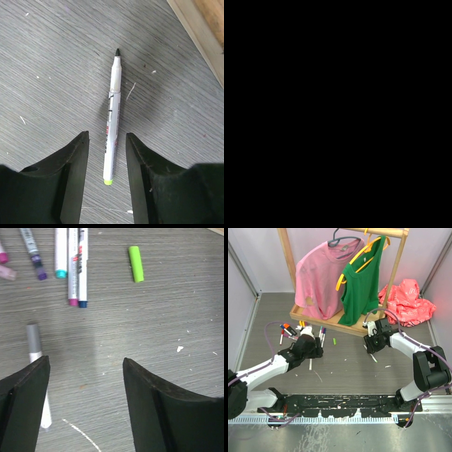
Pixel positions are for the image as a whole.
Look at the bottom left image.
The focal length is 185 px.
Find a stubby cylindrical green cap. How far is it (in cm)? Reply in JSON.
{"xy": [136, 263], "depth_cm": 22.0}
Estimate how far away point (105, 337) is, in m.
0.227
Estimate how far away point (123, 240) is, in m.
0.223
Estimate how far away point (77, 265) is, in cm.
20.3
